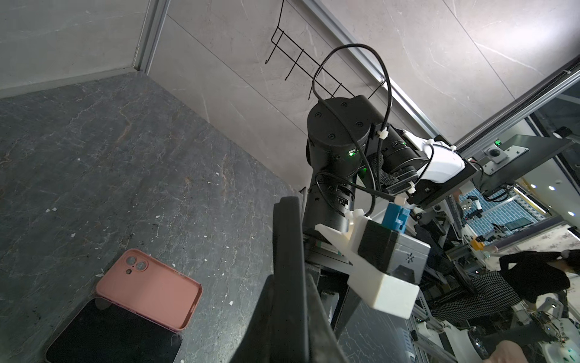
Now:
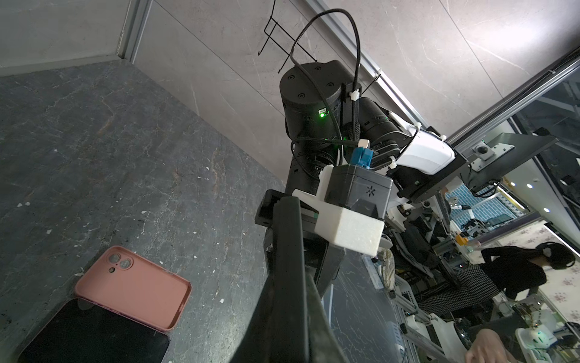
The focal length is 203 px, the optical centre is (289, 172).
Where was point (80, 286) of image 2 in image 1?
[101, 287]
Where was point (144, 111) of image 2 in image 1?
[158, 120]
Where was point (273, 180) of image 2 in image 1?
[281, 184]
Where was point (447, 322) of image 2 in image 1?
[461, 330]
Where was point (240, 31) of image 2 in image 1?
[248, 41]
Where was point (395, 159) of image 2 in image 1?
moved
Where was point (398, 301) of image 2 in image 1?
hidden
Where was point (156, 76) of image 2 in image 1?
[169, 86]
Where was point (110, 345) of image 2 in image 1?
[127, 342]
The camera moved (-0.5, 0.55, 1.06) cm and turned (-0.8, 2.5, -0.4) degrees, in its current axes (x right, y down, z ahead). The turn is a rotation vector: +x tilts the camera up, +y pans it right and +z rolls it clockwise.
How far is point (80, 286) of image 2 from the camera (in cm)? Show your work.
Same point in image 1: (101, 287)
Lens distortion: small, but non-square pixels can throw off triangulation
Depth ≈ 28.8 cm
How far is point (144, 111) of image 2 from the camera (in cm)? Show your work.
Same point in image 1: (158, 120)
Lens distortion: small
With the camera's turn undone = (158, 120) rotated by (0.8, -2.5, 0.4) degrees = (145, 114)
Disparity in y = 114 - 111 = 3 px, too small to triangulate
Depth ≈ 55.8 cm
